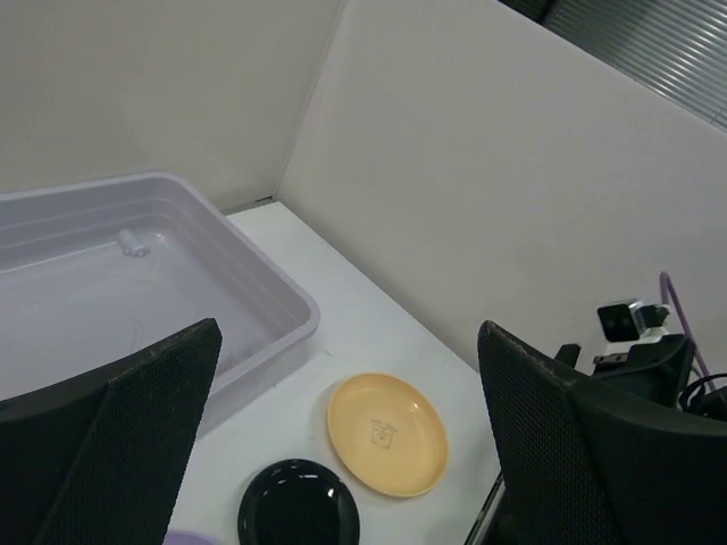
From this vantage point, how far off is pixel 277,501?
about 21.1 inches
i need the depth for pixel 258,185
about 39.0 inches
Determine whether pixel 184,505 is located at a distance greater than 26 inches from the camera.
no
